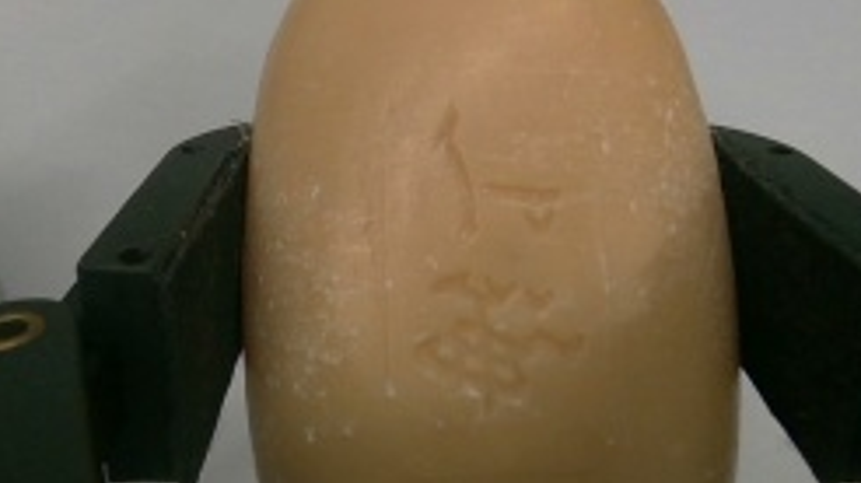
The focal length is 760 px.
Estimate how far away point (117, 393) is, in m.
0.067
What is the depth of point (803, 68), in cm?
21.2
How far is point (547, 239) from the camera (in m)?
0.071
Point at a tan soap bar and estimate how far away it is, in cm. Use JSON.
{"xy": [491, 299], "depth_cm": 6.9}
